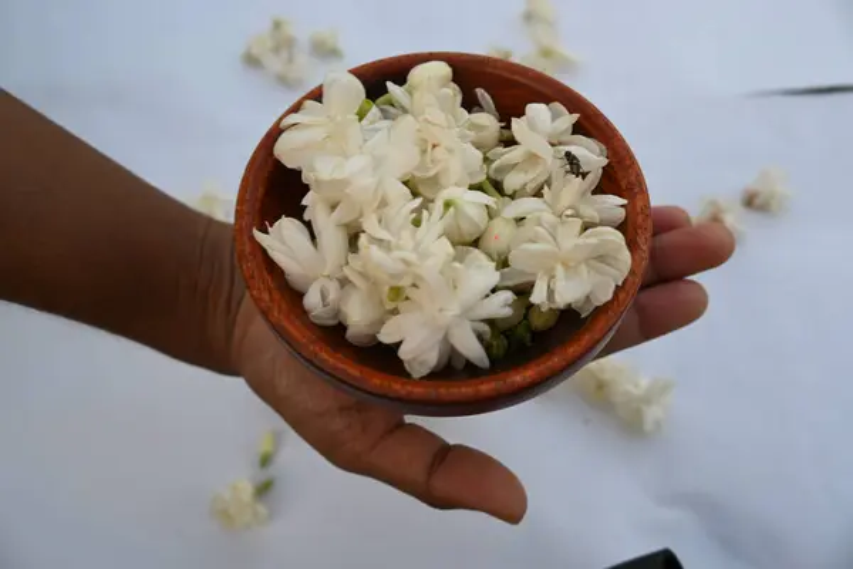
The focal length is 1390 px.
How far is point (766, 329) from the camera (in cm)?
55.8
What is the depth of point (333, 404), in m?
0.480
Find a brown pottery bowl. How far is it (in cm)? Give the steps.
Location: (383, 360)
Edges: (258, 306), (647, 204)
Apparent span = sqrt((647 - 258)**2 + (306 - 204)**2) = 402 px
Physical span ~ 11.7 cm
Distance from the camera = focal length * physical span / apparent span = 1390 * 11.7 / 402 = 40.5 cm
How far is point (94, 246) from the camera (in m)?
0.490
